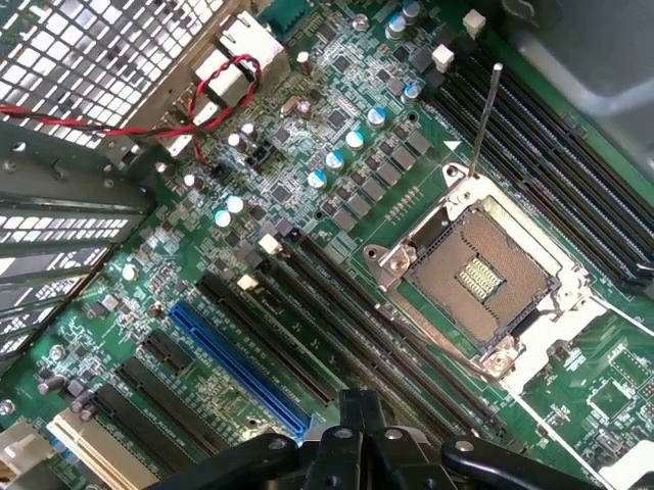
> need distance the spot at pixel (67,313) to the spot at pixel (636,385)
(Unit: cm) Digits only.
29.6
> Distance of the spot at pixel (636,385) from the lens? (Unit: cm) Digits only.
20.2
> Depth estimate for the spot at pixel (549,462), please. (Unit: cm) Digits only.
20.6
> How far off is the spot at pixel (198,111) from the spot at pixel (456,292)? (Unit: cm) Digits only.
15.1
> From where this photo was taken, how far away is the spot at pixel (251,106)? (Unit: cm) Digits only.
20.1
